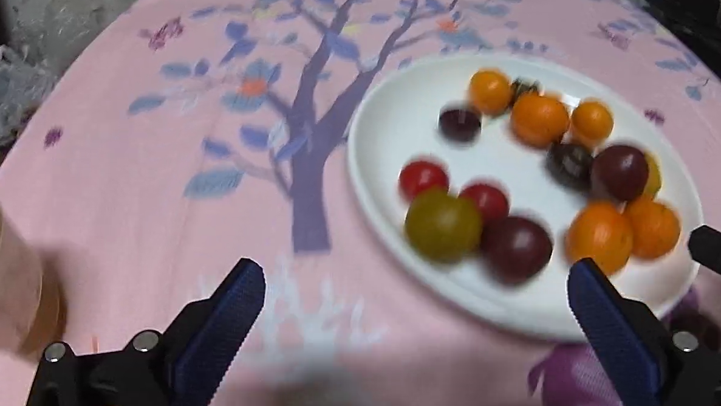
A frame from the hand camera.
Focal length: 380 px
[request] Does the dark purple fruit seen at column 516, row 246 measure less than 50 mm from side to side? Return a boolean.
[reply] True
[request] Can you tell how far the white plate is from the camera? Use mm. No need to be exact. Reply in plain English.
[reply] The camera depth at the white plate is 264 mm.
[request] Who's closer to the camera, the dark wrinkled fruit seen at column 458, row 125 or the dark purple fruit seen at column 516, row 246? Reply in plain English.
[reply] Checking the dark wrinkled fruit seen at column 458, row 125 against the dark purple fruit seen at column 516, row 246, the one with less depth is the dark purple fruit.
